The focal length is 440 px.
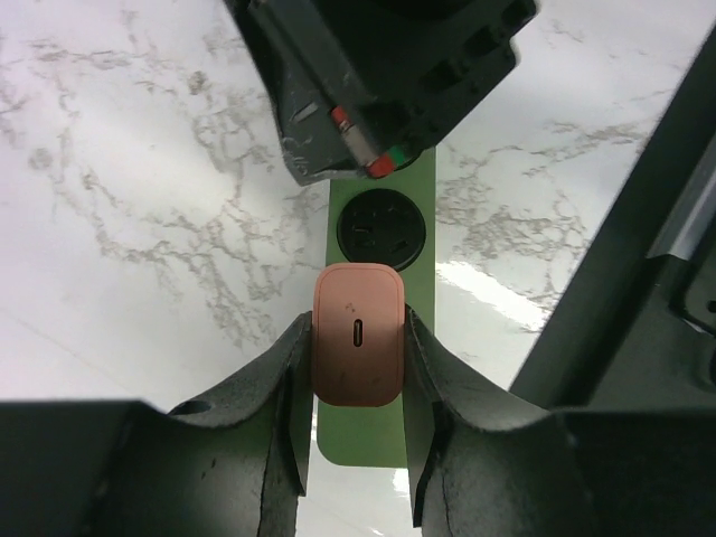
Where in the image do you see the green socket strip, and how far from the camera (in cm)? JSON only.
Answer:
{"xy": [359, 439], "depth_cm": 17.0}

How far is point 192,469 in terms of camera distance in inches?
1.97

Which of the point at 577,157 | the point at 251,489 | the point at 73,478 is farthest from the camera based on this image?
the point at 577,157

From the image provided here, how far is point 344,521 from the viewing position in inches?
8.85

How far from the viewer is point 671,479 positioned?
0.03m

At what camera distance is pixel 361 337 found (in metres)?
0.13

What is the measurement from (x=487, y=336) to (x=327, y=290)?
0.13 meters

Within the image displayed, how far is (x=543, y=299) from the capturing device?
229mm

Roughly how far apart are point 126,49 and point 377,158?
219 millimetres

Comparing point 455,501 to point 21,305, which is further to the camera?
point 21,305

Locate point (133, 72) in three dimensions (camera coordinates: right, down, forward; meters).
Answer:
(-0.128, -0.110, 0.241)

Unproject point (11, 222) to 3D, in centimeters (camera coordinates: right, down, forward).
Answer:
(-19.3, -2.6, 23.8)

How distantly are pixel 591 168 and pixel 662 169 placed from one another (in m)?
0.04

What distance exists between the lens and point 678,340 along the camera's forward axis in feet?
0.73

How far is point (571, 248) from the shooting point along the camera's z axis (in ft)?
0.76

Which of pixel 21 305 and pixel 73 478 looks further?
pixel 21 305

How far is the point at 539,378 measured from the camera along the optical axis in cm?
22.8

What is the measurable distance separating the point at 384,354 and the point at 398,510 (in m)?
0.14
